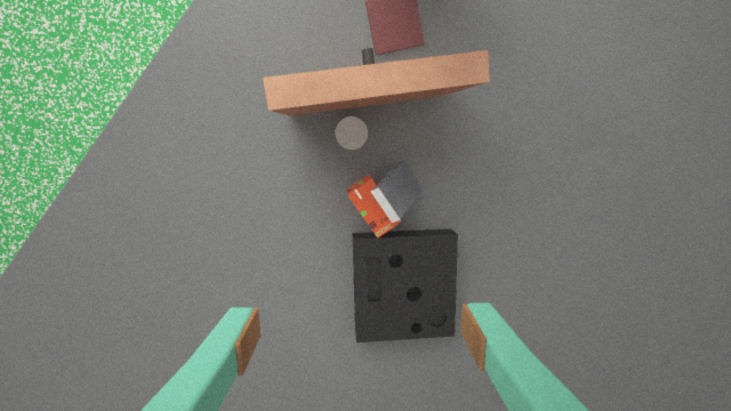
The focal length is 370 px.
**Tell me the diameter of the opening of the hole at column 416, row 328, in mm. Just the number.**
15

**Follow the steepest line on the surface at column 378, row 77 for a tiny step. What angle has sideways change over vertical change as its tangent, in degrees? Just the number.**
90

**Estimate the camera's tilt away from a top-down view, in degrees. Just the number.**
13

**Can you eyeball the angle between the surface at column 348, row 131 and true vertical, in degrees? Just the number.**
90

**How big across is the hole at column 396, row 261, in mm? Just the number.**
18

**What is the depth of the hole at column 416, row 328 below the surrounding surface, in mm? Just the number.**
20

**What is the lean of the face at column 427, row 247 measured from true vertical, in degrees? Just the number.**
90

